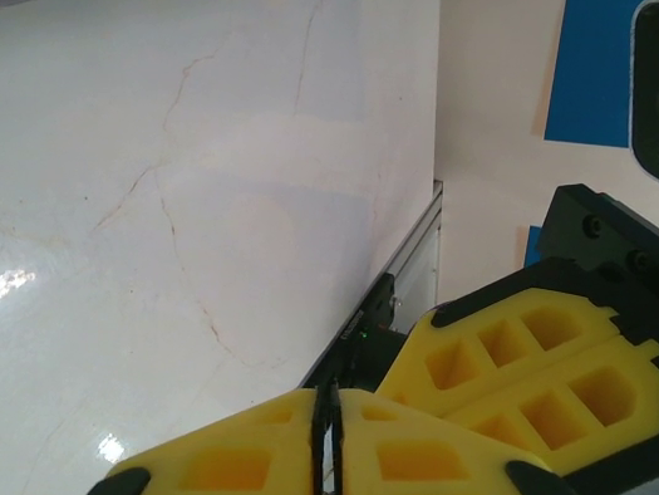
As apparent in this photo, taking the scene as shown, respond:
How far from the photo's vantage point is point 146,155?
21.6 cm

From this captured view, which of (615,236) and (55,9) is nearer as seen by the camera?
(615,236)

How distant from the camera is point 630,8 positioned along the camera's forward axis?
0.51 metres

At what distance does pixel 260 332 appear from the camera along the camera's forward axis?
337mm

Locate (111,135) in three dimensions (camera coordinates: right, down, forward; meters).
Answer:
(-0.090, -0.046, 0.198)

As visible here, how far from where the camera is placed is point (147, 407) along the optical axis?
0.25 meters

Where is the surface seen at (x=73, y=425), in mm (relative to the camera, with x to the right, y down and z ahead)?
(-111, 77, 213)

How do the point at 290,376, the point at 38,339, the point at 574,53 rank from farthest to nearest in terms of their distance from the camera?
1. the point at 574,53
2. the point at 290,376
3. the point at 38,339

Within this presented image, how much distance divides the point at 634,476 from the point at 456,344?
41 millimetres

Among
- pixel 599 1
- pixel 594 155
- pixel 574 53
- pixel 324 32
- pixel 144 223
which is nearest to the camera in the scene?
pixel 144 223

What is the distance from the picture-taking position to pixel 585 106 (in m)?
0.58

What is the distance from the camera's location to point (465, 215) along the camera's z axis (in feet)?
2.38

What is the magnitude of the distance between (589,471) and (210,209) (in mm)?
216

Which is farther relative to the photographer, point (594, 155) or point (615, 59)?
point (594, 155)

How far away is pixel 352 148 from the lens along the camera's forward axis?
410mm

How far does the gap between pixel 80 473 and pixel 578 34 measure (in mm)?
607

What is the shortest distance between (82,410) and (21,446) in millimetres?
27

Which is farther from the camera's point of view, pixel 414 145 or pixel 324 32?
pixel 414 145

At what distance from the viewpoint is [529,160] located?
2.100 feet

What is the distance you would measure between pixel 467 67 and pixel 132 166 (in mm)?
514

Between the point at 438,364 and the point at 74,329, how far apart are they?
0.516 ft

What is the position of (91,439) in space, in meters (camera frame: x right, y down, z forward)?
(-0.108, 0.087, 0.223)

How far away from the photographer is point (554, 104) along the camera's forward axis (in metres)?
0.59
